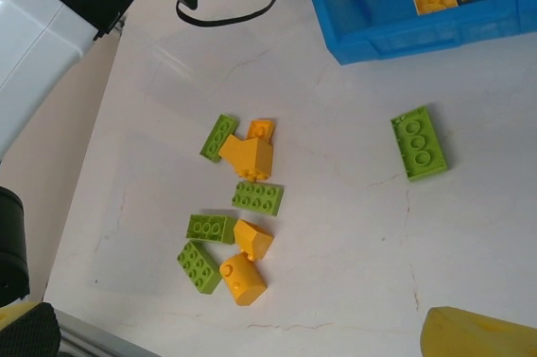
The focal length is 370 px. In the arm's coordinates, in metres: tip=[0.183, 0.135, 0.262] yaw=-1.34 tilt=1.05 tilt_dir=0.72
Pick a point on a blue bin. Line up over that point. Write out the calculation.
Blue bin: at (382, 8)
Where the gripper would land: (454, 339)
Error right in the picture ≈ -0.001 m
Error up in the picture ≈ 0.331 m
Picture right, in the arm's axes = (cos(yaw), sin(yaw)) = (cos(-1.34), sin(-1.34)) = (0.229, -0.973)
Picture up, in the arm's axes = (-sin(yaw), cos(yaw)) = (0.973, 0.229)
Move = error right × picture right + error up × picture up = -0.001 × (0.229, -0.973) + 0.331 × (0.973, 0.229) = (0.322, 0.077) m
New position = tip + move = (0.183, 0.135) + (0.322, 0.077) = (0.505, 0.212) m
Distance to move = √(0.322² + 0.077²) = 0.331 m
Lined up to begin with (within 0.02 m)? 0.331 ≥ 0.02, so no
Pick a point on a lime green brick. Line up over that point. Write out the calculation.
Lime green brick: at (214, 229)
Where the gripper would land: (454, 339)
Error right in the picture ≈ -0.229 m
Error up in the picture ≈ 0.125 m
Picture right, in the arm's axes = (cos(yaw), sin(yaw)) = (cos(-1.34), sin(-1.34)) = (0.229, -0.973)
Picture up, in the arm's axes = (-sin(yaw), cos(yaw)) = (0.973, 0.229)
Move = error right × picture right + error up × picture up = -0.229 × (0.229, -0.973) + 0.125 × (0.973, 0.229) = (0.069, 0.251) m
New position = tip + move = (0.183, 0.135) + (0.069, 0.251) = (0.252, 0.386) m
Distance to move = √(0.069² + 0.251²) = 0.260 m
Lined up to begin with (within 0.02 m)? 0.260 ≥ 0.02, so no
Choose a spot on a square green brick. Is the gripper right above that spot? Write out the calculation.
Square green brick: at (198, 263)
Where the gripper would land: (454, 339)
Error right in the picture ≈ -0.253 m
Error up in the picture ≈ 0.085 m
Picture right, in the arm's axes = (cos(yaw), sin(yaw)) = (cos(-1.34), sin(-1.34)) = (0.229, -0.973)
Picture up, in the arm's axes = (-sin(yaw), cos(yaw)) = (0.973, 0.229)
Move = error right × picture right + error up × picture up = -0.253 × (0.229, -0.973) + 0.085 × (0.973, 0.229) = (0.025, 0.266) m
New position = tip + move = (0.183, 0.135) + (0.025, 0.266) = (0.208, 0.401) m
Distance to move = √(0.025² + 0.266²) = 0.267 m
Lined up (within 0.02 m)? 0.267 ≥ 0.02, so no
